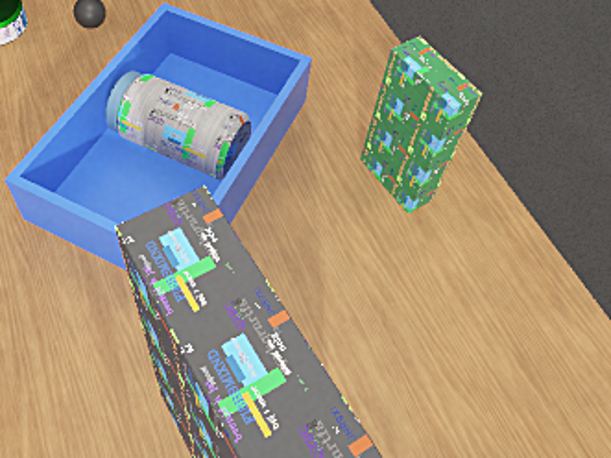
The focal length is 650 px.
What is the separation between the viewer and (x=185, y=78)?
31.45 inches

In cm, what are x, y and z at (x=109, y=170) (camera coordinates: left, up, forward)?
(22.2, 6.6, 71.7)

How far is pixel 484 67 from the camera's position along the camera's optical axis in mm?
1945

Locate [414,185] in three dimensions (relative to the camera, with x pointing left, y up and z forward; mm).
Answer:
(-113, 47, 693)

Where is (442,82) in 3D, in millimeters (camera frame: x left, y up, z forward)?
(-124, 134, 594)

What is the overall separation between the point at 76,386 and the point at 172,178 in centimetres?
24.4

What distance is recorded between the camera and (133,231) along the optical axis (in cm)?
34.7

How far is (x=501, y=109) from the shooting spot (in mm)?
1863

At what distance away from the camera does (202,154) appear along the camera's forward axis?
0.672 metres

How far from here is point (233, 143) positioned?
67.7cm

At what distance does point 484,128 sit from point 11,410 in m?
1.518

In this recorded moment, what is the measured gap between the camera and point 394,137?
2.233 ft

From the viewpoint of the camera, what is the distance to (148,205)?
700 mm

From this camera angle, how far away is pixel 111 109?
27.07 inches

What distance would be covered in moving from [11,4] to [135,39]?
20.8cm
